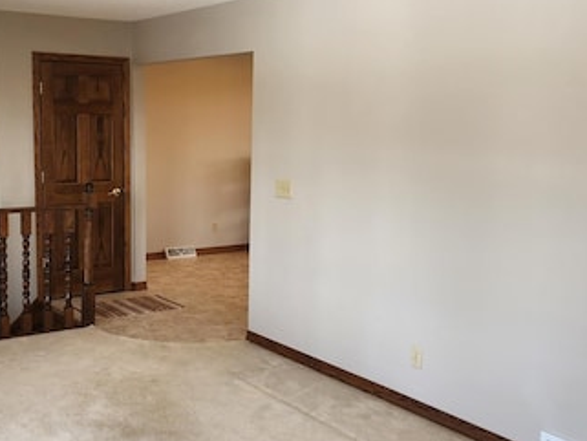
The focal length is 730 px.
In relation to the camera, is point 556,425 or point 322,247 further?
point 322,247

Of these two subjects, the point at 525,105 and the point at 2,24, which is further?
the point at 2,24

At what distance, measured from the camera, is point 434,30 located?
3.66 m

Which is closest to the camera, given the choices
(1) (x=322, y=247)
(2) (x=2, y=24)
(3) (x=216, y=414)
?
(3) (x=216, y=414)

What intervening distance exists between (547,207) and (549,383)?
2.45 ft

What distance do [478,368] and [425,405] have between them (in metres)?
0.41

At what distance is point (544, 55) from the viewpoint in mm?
3209

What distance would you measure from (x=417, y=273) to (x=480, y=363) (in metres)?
0.53

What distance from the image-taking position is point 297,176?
454cm

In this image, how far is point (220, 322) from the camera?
17.7ft

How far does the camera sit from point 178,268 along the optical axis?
742 centimetres

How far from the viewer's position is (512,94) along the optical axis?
3.35 m

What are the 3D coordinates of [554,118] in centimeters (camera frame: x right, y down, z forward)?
(106, -42, 318)

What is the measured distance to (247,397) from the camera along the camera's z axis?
3947mm

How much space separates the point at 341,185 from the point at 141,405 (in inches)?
64.8

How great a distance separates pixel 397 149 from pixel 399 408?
4.44 feet

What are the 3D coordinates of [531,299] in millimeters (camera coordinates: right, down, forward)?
(1014, 341, 3330)

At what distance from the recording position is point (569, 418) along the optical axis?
3222 millimetres

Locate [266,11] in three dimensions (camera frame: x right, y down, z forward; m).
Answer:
(-0.18, -1.31, 4.64)

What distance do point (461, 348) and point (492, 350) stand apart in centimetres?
18

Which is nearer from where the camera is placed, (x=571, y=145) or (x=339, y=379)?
(x=571, y=145)

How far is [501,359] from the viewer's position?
11.4 ft

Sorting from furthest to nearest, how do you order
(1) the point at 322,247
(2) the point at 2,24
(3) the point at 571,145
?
(2) the point at 2,24 > (1) the point at 322,247 > (3) the point at 571,145
